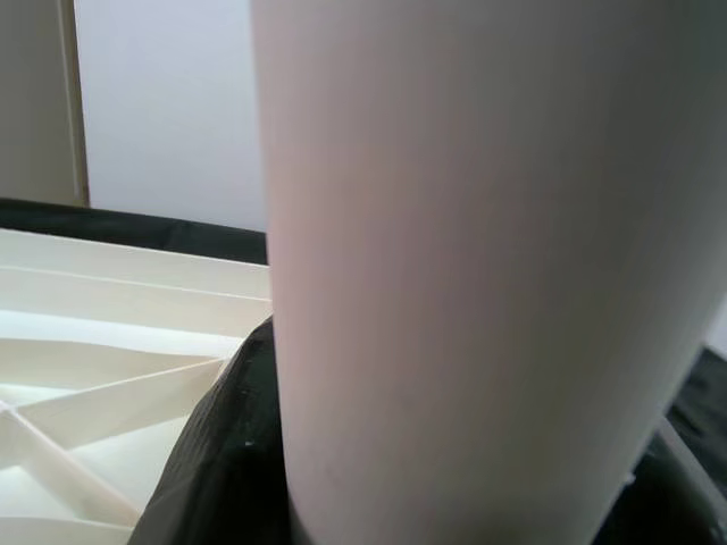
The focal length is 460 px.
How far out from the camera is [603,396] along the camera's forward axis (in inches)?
2.14

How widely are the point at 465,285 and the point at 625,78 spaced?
0.077 ft

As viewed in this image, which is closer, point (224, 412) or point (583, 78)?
point (583, 78)

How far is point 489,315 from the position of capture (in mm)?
49

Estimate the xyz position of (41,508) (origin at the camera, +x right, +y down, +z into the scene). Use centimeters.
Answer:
(-14.3, 10.7, 20.4)

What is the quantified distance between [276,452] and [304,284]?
2.3 cm

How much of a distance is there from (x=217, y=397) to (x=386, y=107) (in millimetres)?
44

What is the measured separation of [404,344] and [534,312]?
1.4 centimetres

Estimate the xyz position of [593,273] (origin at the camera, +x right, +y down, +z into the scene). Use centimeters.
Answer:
(2.3, 0.1, 4.7)

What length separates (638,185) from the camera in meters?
0.043

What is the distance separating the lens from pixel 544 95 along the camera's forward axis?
0.041m

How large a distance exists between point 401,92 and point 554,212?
0.061ft

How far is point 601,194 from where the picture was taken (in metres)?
0.043

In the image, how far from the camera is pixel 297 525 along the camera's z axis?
0.063 metres

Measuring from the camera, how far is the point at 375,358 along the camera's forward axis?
53 mm

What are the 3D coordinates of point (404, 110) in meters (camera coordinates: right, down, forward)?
(0.004, -0.014, 0.043)

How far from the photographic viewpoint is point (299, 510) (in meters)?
0.062

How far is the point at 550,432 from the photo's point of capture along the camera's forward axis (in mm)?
55

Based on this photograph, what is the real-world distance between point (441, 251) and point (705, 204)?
27 millimetres
